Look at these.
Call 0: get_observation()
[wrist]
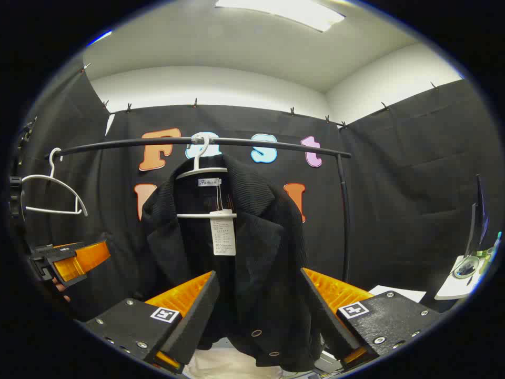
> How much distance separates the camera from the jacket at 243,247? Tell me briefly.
The depth is 0.24 meters.
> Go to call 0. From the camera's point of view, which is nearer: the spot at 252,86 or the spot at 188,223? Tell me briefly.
That's the spot at 188,223.
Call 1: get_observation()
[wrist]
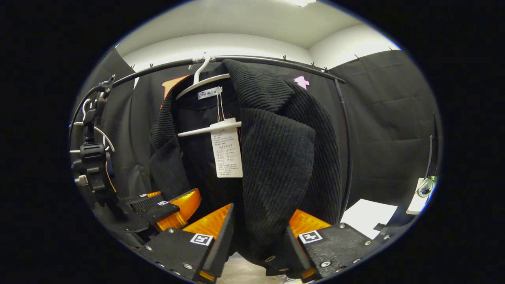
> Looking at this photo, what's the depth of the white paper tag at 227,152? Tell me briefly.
The camera is 0.20 meters from the white paper tag at 227,152.
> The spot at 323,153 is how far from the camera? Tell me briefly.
The spot at 323,153 sits about 0.13 meters away.
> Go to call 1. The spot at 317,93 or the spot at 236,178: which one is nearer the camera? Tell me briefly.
The spot at 236,178 is the nearer one.
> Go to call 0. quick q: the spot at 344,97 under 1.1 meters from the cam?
Nope.
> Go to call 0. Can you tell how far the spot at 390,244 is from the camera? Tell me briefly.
0.97 meters.
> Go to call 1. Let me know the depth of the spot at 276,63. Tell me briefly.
Maybe 0.29 meters.
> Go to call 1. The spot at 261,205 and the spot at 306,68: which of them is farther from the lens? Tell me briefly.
the spot at 306,68
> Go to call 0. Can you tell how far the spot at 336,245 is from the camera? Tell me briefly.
Depth: 1.33 meters.
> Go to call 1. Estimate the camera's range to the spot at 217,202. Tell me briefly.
Approximately 0.21 meters.
